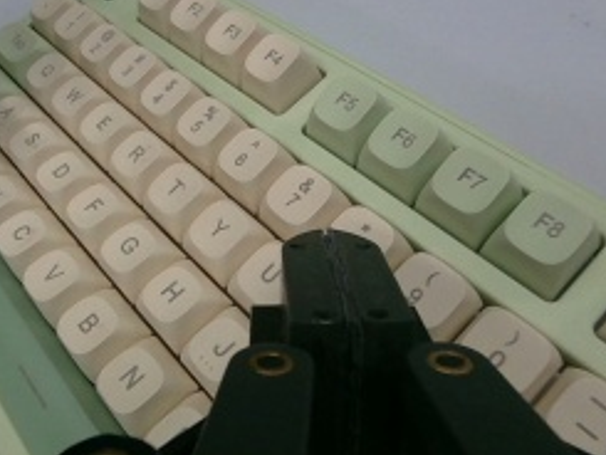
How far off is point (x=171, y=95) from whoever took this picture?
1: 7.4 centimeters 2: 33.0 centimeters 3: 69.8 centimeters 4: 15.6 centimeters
4: 15.6 centimeters
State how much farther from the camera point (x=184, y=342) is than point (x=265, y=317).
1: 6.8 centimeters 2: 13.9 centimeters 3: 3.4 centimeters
3: 3.4 centimeters
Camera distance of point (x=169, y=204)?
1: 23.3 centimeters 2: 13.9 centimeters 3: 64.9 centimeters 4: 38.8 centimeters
2: 13.9 centimeters
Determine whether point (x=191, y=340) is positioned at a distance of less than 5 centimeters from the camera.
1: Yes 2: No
2: No
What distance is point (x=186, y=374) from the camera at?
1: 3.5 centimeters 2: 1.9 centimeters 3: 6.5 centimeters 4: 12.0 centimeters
4: 12.0 centimeters
